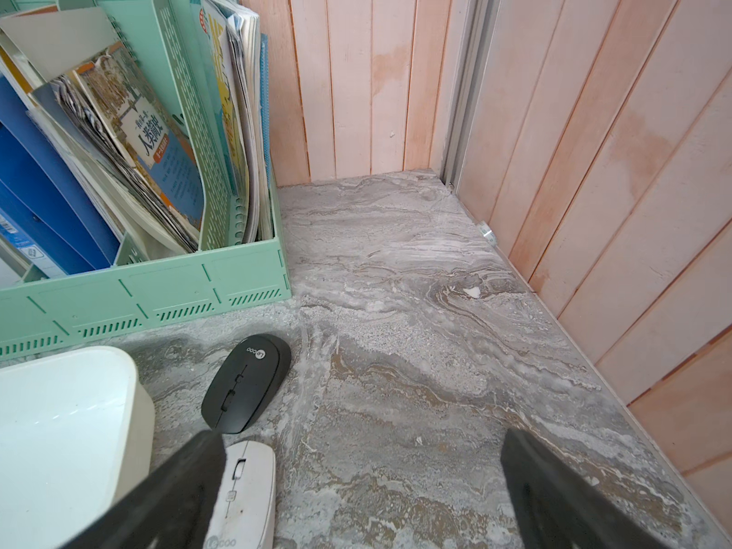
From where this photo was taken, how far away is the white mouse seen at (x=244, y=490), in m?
roughly 0.238 m
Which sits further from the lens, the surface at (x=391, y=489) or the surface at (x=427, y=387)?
the surface at (x=427, y=387)
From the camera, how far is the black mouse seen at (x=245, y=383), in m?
roughly 0.296 m
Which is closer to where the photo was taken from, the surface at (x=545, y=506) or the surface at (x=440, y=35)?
the surface at (x=545, y=506)
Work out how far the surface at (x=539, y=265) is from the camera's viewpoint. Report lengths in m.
roughly 0.457 m
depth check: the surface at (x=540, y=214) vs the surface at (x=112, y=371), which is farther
the surface at (x=540, y=214)
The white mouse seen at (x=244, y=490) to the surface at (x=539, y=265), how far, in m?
roughly 0.447 m
